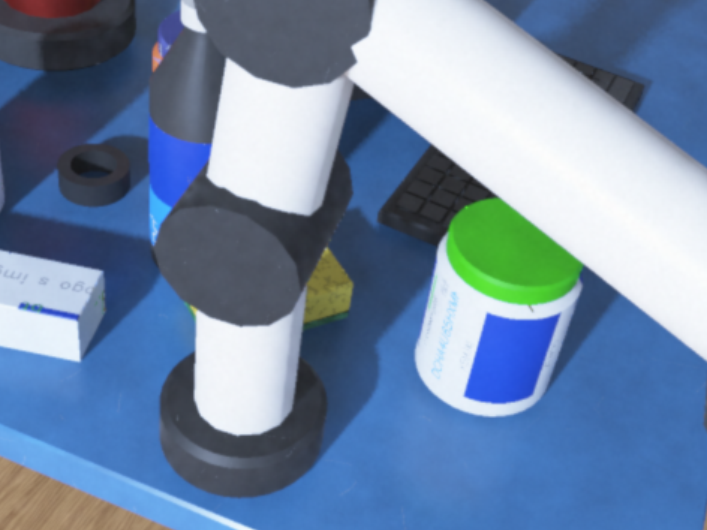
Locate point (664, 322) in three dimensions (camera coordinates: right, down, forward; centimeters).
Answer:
(11.4, 2.1, 38.8)

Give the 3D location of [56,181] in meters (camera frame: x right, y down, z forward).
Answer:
(-0.213, -0.060, 0.787)

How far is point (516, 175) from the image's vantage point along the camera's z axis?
0.387 meters

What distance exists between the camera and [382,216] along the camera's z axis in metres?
0.787

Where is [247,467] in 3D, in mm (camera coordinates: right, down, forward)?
(-56, 109, 586)

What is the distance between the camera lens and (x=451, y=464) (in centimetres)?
64.0

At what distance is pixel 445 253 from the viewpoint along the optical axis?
632mm

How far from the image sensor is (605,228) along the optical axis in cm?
37.6

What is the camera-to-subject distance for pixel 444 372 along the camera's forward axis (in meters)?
0.655

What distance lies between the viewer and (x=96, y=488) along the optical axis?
2.057 ft

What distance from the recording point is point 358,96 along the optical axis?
2.974 feet

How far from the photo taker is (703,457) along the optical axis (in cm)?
66.5
